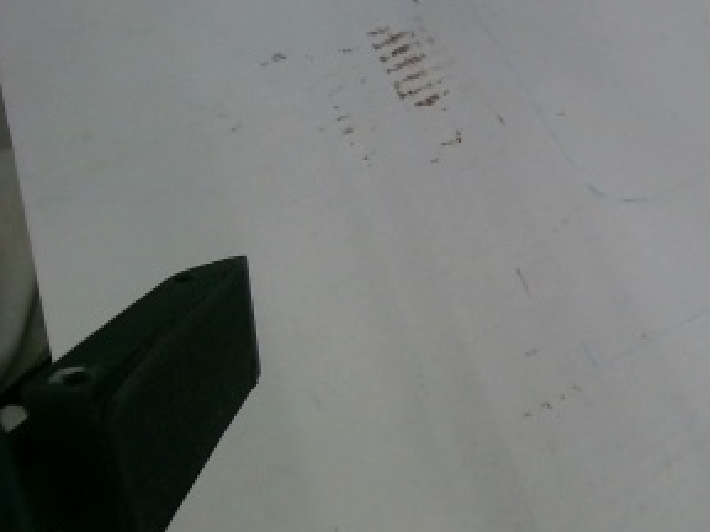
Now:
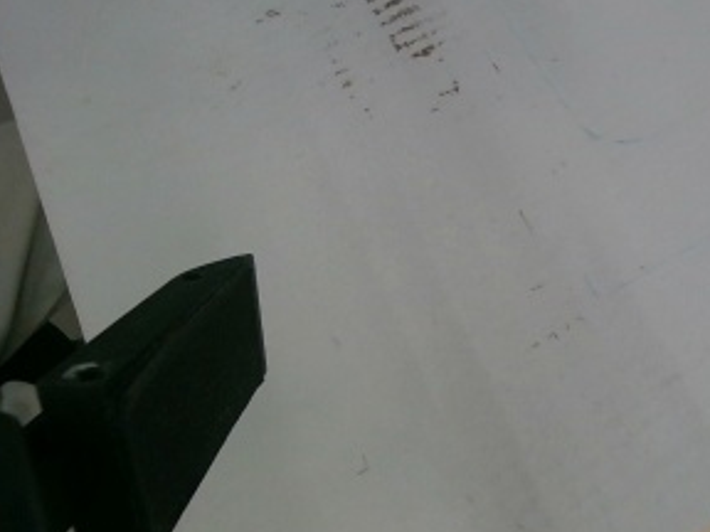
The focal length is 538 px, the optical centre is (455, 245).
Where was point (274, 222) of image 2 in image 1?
[263, 271]
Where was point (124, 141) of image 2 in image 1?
[119, 180]
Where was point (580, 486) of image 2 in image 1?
out of view
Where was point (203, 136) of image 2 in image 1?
[198, 178]
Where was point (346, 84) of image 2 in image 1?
[346, 131]
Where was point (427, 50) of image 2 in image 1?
[432, 99]
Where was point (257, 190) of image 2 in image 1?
[248, 236]
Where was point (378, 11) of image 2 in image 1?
[384, 58]
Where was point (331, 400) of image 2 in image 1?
[306, 464]
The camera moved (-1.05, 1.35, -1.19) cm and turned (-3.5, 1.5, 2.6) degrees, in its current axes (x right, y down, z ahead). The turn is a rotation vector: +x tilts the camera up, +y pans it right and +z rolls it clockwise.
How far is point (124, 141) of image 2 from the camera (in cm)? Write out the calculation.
Match in image 1: (119, 180)
Lens distortion: small
With the camera's turn undone = (119, 180) rotated by (3.5, -1.5, -2.6) degrees = (93, 161)
Parallax in x = 93 - 124 = -31 px
Pixels from centre = 93 - 455 = -362 px
Depth = (focal length × move right - pixels from centre × move ahead) / parallax = (538 × (-1.05) - (-362) × (-1.19)) / (-31) = (-564.9 - 430.78) / (-31) = -995.68 / (-31) = 32.1 cm
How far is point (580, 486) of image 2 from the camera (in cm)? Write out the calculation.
Match in image 1: out of view, so can't triangulate
Depth ≈ 26.3 cm
